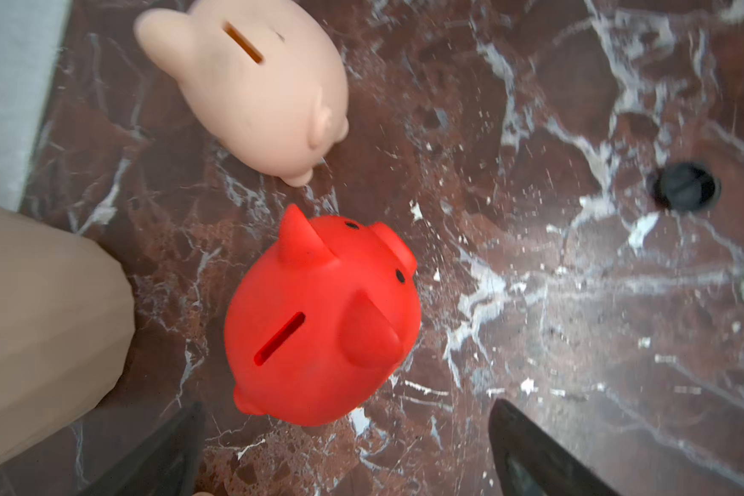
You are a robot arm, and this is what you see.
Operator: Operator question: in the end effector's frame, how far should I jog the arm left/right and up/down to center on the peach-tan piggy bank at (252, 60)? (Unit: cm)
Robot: Go 5.0 cm left and 10.5 cm up.
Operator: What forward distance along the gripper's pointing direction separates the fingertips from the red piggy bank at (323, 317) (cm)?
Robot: About 4.0 cm, forward only.
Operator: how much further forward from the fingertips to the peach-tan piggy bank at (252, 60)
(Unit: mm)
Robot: It's 119 mm.
